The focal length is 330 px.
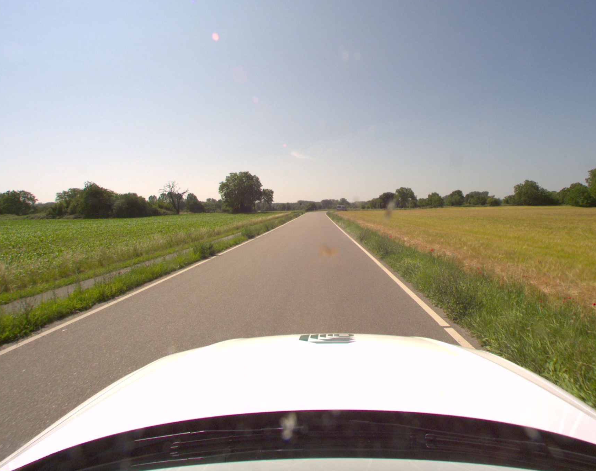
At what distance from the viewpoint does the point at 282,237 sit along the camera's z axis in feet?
62.8

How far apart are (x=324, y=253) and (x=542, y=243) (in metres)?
11.1

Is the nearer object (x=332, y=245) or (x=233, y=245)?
(x=332, y=245)

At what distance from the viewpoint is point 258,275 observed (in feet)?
26.6

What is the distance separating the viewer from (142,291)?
7.26 m

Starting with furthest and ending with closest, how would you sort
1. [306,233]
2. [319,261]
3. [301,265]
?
[306,233]
[319,261]
[301,265]

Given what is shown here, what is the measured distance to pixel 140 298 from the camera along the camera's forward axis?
668cm

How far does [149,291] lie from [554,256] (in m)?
12.0

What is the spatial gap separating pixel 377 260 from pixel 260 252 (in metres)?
4.70

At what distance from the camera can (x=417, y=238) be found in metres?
16.9

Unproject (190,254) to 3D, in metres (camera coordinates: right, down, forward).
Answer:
(-3.39, 0.58, 11.08)

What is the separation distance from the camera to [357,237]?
1729cm

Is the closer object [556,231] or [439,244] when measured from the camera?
[439,244]

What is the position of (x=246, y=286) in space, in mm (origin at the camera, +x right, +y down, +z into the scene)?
(-1016, 1000, 6939)

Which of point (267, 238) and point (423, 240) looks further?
point (267, 238)

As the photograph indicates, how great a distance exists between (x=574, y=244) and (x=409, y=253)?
34.5ft

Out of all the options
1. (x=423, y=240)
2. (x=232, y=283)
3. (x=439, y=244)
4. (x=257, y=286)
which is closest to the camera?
(x=257, y=286)

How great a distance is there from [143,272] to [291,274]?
357 centimetres

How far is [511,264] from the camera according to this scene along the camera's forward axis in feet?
28.6

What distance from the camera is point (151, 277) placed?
8323mm

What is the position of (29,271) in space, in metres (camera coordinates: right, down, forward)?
(-8.18, 1.05, 11.04)

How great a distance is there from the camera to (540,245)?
47.4ft

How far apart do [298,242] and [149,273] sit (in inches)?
319
